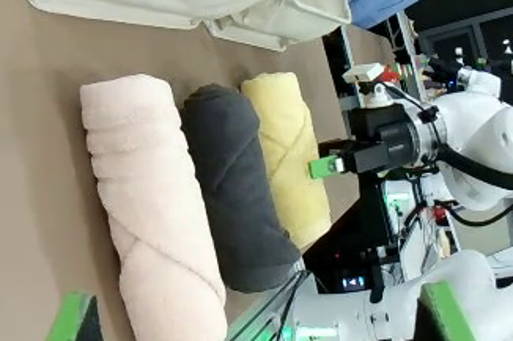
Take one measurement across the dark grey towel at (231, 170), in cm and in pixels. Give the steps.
Physical size ≈ 20.6 cm
Edges: (206, 87), (267, 288)
Size in pixels = √((267 - 206)² + (288 - 87)²) = 210 px
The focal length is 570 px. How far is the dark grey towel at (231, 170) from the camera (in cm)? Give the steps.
Depth = focal length × physical size / size in pixels = 570 × 20.6 / 210 = 55.9 cm
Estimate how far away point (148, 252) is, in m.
0.394
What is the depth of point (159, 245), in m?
0.394
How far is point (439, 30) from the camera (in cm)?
410.1
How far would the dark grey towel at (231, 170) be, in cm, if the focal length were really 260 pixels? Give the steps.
Depth = focal length × physical size / size in pixels = 260 × 20.6 / 210 = 25.5 cm
